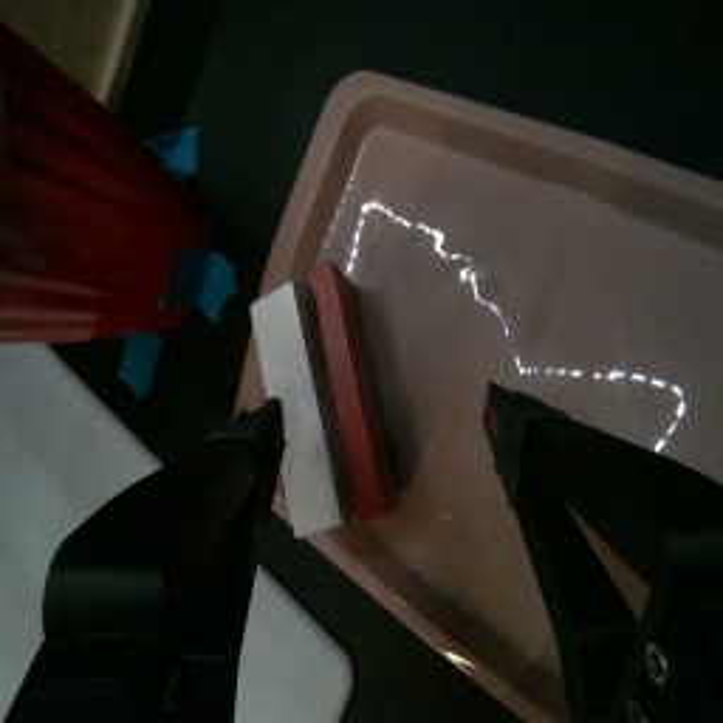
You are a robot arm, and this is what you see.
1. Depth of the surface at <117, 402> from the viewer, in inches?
10.0 inches
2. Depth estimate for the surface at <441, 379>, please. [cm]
17.5 centimetres
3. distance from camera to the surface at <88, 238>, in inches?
6.5 inches
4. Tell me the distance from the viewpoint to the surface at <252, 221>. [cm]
22.2 centimetres
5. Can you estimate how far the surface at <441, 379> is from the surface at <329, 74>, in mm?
121 millimetres
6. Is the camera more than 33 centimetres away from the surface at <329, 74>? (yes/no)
no
